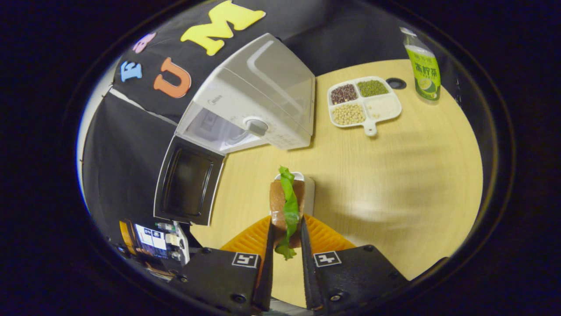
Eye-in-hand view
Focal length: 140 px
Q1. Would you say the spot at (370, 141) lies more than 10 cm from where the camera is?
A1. yes

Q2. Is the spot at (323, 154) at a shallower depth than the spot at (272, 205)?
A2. no

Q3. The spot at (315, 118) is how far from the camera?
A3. 31.8 cm

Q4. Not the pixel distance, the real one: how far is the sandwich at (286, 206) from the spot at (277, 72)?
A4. 26.2 cm

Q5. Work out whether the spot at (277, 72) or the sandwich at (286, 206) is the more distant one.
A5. the spot at (277, 72)

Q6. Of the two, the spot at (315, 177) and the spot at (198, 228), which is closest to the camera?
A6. the spot at (315, 177)

